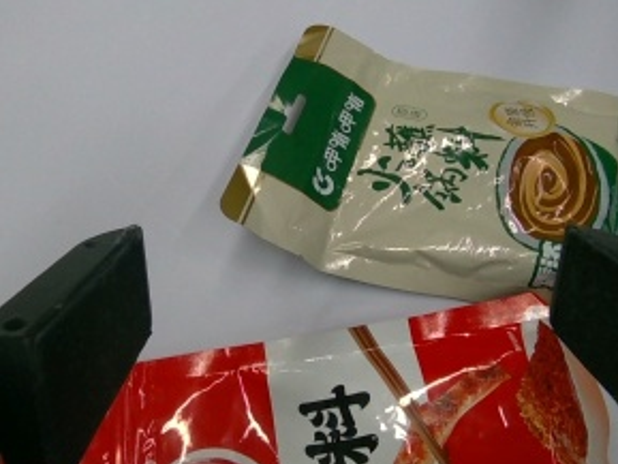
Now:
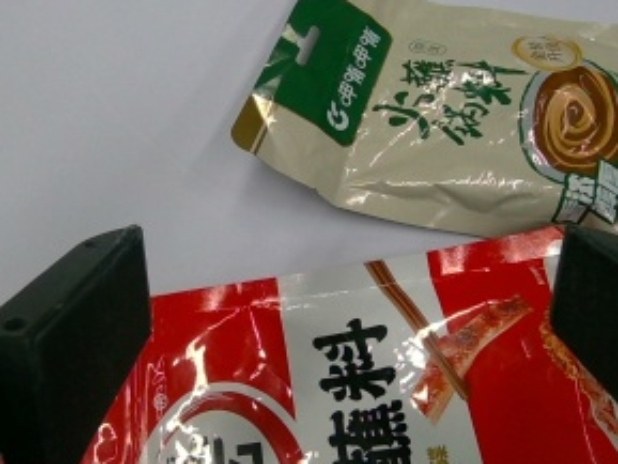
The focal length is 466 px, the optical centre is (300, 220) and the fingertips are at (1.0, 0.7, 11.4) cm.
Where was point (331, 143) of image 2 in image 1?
[316, 209]
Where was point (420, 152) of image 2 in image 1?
[402, 217]
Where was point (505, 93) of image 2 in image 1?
[483, 158]
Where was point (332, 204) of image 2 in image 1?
[317, 269]
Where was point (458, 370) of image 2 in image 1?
[438, 439]
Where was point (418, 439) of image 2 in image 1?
out of view
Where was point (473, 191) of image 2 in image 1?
[452, 257]
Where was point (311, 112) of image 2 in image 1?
[297, 179]
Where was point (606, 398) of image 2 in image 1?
out of view
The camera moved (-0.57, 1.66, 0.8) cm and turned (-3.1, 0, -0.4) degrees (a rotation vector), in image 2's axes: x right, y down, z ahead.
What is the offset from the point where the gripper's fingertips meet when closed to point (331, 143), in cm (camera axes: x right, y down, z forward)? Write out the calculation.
In image 1: (316, 209)
Lens distortion: small
Without the rotation = (316, 209) rotated by (3.1, 0, 0.4) degrees = (316, 184)
Disparity in y = 184 - 143 = 41 px
Pixels from centre = 184 - 220 = -36 px
Depth = (focal length · move down - pixels from centre · move ahead) / disparity = (466 · 1.66 - (-36) · 0.8) / 41 = (773.56 - (-28.8)) / 41 = 802.36 / 41 = 19.6 cm
Right of the camera = (x - centre x) · depth / focal length = (331 - 300) · 19.6 / 466 = 1.3 cm
Down from the camera = (y - centre y) · depth / focal length = (143 - 220) · 19.6 / 466 = -3.2 cm
Offset = (right, down, depth) - fingertips = (1.3, -3.2, 19.6) - (1.0, 0.7, 11.4) = (0.3, -3.9, 8.2) cm
Is that point where the fingertips would close? no
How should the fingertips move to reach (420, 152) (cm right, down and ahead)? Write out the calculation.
In image 1: (402, 217)
Lens distortion: small
Without the rotation = (402, 217) rotated by (3.1, 0, 0.4) degrees = (402, 192)
Disparity in y = 192 - 152 = 40 px
Pixels from centre = 192 - 220 = -28 px
Depth = (focal length · move down - pixels from centre · move ahead) / disparity = (466 · 1.66 - (-28) · 0.8) / 40 = (773.56 - (-22.4)) / 40 = 795.96 / 40 = 19.9 cm
Right of the camera = (x - centre x) · depth / focal length = (420 - 300) · 19.9 / 466 = 5.1 cm
Down from the camera = (y - centre y) · depth / focal length = (152 - 220) · 19.9 / 466 = -2.9 cm
Offset = (right, down, depth) - fingertips = (5.1, -2.9, 19.9) - (1.0, 0.7, 11.4) = (4.1, -3.6, 8.5) cm
Is that point where the fingertips would close? no
